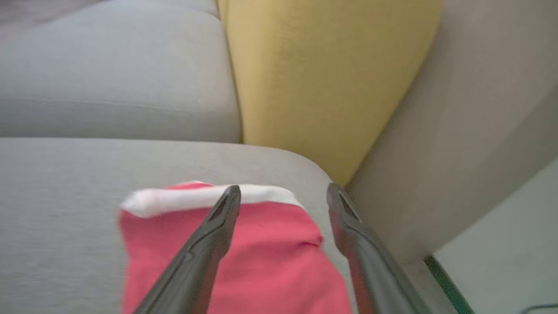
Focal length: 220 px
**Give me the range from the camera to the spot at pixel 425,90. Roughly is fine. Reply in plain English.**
I'd say 46 centimeters.

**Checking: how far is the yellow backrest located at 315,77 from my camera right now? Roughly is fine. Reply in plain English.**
The depth is 38 centimeters.

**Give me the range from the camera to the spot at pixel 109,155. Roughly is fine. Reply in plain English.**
About 26 centimeters from the camera.

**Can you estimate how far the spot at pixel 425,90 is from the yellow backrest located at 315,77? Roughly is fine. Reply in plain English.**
About 26 centimeters, straight-line.

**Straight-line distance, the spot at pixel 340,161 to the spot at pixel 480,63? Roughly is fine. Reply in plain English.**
Best guess: 30 centimeters.

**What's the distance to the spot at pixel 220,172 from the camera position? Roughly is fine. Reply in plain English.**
28 centimeters, roughly.

